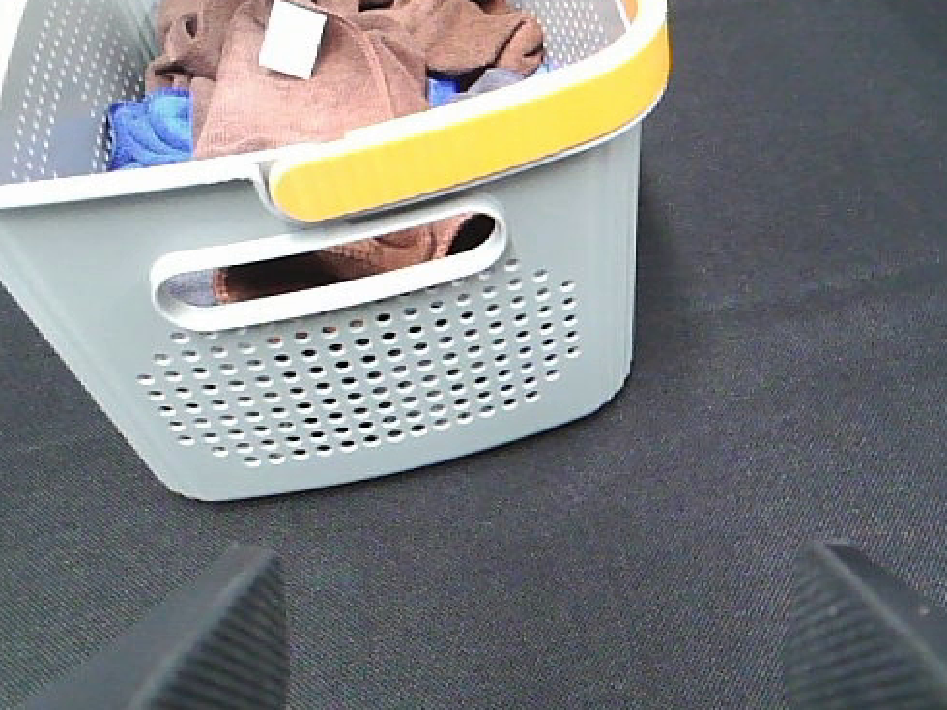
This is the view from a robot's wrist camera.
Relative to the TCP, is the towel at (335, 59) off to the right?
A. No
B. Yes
A. No
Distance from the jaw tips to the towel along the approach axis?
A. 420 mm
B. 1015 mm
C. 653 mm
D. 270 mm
A. 420 mm
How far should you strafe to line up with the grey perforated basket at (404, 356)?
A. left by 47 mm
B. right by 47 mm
A. left by 47 mm
